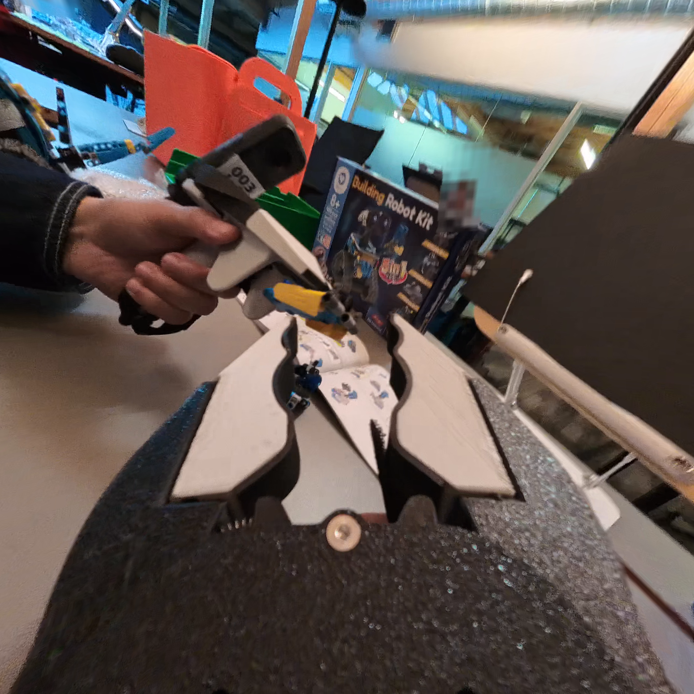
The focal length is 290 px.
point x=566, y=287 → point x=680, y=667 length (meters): 0.360
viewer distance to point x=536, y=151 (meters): 3.595
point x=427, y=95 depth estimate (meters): 4.571
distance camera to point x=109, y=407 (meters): 0.218
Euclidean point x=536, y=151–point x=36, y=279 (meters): 4.854
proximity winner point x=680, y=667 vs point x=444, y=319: point x=680, y=667
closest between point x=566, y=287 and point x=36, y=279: point x=36, y=279
